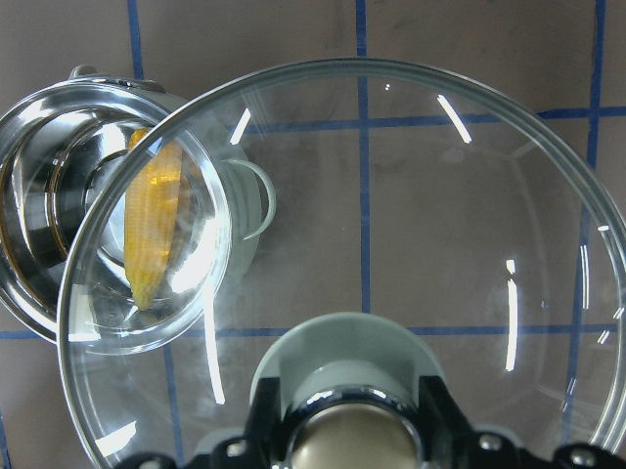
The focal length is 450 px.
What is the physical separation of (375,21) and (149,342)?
0.374 meters

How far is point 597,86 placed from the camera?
1.489ft

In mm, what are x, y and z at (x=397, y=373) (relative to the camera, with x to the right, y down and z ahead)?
(27, 49, 156)

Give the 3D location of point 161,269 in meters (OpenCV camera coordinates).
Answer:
(-0.133, 0.032, 0.382)

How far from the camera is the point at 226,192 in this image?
1.223 ft

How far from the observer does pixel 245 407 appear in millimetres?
455

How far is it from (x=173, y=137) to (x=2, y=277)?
312 millimetres

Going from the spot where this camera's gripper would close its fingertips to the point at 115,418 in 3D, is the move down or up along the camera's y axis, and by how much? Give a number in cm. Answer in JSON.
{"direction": "down", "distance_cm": 3.0}

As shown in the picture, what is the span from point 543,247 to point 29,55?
594 millimetres

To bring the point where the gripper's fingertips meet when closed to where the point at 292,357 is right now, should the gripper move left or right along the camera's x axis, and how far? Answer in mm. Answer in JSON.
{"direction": "left", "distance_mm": 20}

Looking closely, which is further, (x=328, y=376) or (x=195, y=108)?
(x=195, y=108)

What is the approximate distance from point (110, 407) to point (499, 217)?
40.9 centimetres

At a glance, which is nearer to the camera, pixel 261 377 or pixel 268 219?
pixel 261 377

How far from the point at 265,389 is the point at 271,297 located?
0.370 m

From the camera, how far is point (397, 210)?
492 millimetres

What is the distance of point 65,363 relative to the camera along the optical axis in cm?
19.9

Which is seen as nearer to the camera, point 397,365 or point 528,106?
point 397,365

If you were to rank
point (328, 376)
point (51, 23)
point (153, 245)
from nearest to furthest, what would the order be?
point (328, 376) → point (153, 245) → point (51, 23)

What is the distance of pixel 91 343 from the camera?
210 mm

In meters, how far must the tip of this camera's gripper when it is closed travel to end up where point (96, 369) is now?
0.127

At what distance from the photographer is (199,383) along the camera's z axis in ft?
1.574

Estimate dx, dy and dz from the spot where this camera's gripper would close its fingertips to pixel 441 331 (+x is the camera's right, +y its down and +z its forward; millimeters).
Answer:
(128, 54, 354)

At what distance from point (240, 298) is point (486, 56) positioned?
36.2cm

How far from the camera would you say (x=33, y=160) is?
41.2 cm

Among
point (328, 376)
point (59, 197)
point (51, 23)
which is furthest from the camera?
point (51, 23)

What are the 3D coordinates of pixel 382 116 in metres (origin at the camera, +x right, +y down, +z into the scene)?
(0.066, -0.119, 0.469)

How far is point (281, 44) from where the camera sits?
1.539 feet
